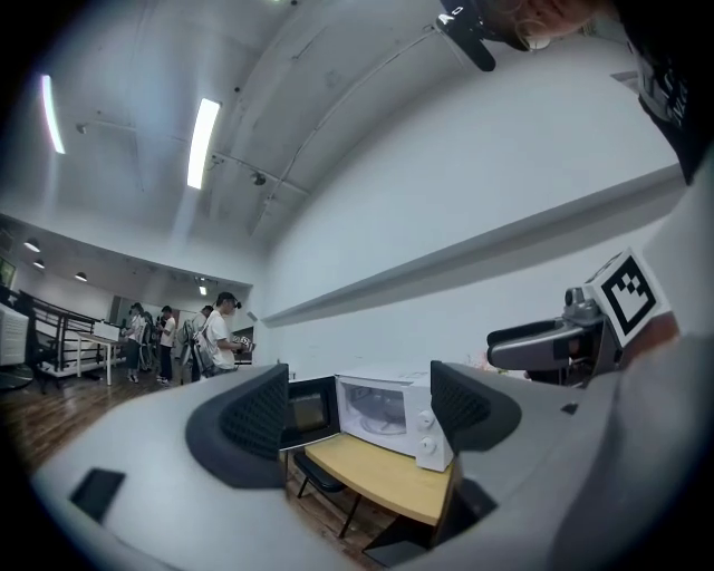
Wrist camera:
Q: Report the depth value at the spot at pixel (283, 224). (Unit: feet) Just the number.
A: 8.8
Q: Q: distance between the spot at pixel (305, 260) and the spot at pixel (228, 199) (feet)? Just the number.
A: 6.5
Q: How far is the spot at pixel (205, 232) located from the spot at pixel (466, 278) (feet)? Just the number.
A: 12.3
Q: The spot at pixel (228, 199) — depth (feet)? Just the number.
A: 7.1
